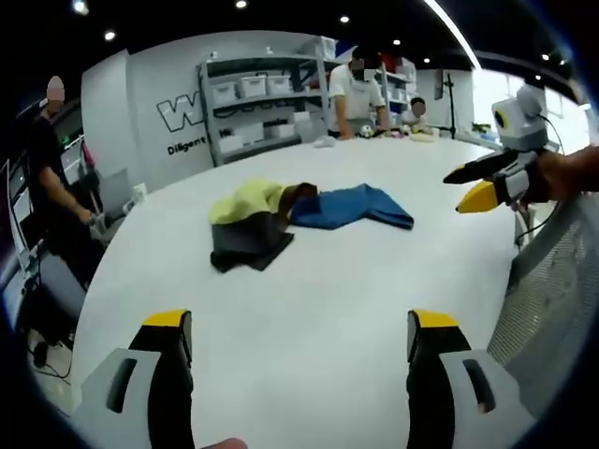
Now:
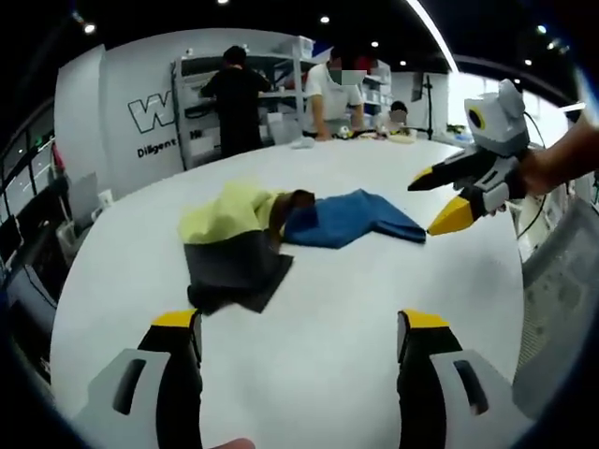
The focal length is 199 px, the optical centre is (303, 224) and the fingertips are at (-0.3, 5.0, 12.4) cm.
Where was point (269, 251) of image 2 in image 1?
[277, 229]
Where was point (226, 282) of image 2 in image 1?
[241, 248]
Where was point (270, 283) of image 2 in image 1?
[273, 251]
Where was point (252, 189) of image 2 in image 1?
[265, 181]
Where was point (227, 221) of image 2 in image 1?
[244, 205]
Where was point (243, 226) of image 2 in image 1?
[255, 209]
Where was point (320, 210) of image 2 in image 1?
[323, 199]
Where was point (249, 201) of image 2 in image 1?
[261, 190]
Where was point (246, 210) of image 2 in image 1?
[259, 196]
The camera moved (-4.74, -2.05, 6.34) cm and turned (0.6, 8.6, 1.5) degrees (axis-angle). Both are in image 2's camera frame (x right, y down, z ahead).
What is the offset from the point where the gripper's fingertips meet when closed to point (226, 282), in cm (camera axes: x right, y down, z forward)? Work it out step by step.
Same point in image 1: (241, 248)
Lens distortion: too large to triangulate
Depth ~ 19.3 cm
Right of the camera ~ -8.2 cm
Down from the camera ~ 6.1 cm
Offset = (right, down, depth) - fingertips = (-8.2, 6.1, 19.3) - (-0.3, 5.0, 12.4) = (-7.9, 1.1, 6.9) cm
If I closed now, would that point be between the fingertips? no
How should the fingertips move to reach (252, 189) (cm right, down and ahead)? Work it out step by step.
Same point in image 1: (265, 181)
Lens distortion: small
With the camera's turn undone = (265, 181) rotated by (-0.6, -8.6, -1.5) degrees = (232, 183)
Parallax in x = 232 - 252 = -20 px
Pixels from centre = 232 - 303 = -71 px
Depth = (focal length * move right - pixels from centre * move ahead) / parallax = (199 * (-4.74) - (-71) * 6.34) / (-20) = (-943.26 - (-450.14)) / (-20) = -493.12 / (-20) = 24.7 cm
Right of the camera ~ -6.5 cm
Down from the camera ~ -4.4 cm
Offset = (right, down, depth) - fingertips = (-6.5, -4.4, 24.7) - (-0.3, 5.0, 12.4) = (-6.2, -9.4, 12.3) cm
If I closed now, would that point be between the fingertips? no
